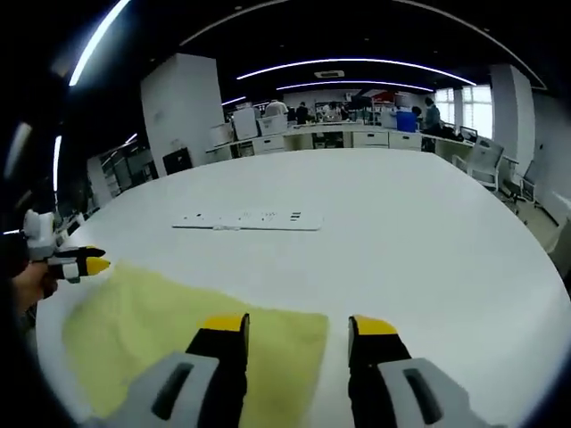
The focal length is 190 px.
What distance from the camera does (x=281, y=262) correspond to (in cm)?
20.7

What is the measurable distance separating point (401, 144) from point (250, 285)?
2124 mm

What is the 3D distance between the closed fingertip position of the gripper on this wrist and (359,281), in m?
0.066

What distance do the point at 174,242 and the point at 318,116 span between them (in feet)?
18.817

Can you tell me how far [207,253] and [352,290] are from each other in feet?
0.628

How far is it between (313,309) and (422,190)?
0.334 m

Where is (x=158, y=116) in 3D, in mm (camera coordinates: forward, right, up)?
(1905, -2076, 1723)

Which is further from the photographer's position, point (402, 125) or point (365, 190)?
point (402, 125)

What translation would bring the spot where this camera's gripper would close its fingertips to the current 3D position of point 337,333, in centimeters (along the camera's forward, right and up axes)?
(0.0, 2.2, -2.5)

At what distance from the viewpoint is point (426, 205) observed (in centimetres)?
26.7

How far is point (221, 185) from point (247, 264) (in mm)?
376

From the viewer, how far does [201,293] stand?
17.3 centimetres

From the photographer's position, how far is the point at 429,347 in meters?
0.095

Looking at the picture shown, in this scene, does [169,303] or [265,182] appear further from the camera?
[265,182]

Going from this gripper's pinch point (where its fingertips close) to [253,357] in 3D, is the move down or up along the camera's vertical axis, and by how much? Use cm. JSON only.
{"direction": "down", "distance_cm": 3.9}

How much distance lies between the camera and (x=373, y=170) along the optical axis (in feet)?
1.440

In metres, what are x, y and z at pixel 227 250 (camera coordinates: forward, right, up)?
(0.240, -0.090, -0.028)

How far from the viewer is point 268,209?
32.2 cm

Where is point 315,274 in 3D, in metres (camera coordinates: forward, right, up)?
(0.186, 0.021, -0.045)

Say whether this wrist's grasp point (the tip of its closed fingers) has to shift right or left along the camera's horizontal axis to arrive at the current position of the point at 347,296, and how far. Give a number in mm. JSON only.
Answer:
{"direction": "right", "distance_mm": 36}

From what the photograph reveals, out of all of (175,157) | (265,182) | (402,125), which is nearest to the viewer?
(265,182)

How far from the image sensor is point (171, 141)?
2.102 m

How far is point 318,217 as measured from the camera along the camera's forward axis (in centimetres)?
27.8

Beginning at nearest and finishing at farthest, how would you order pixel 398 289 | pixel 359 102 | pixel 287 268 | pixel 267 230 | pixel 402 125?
pixel 398 289
pixel 287 268
pixel 267 230
pixel 402 125
pixel 359 102

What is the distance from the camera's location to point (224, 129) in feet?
6.721

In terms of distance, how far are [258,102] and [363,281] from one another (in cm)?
623.6

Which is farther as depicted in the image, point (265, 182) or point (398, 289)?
point (265, 182)
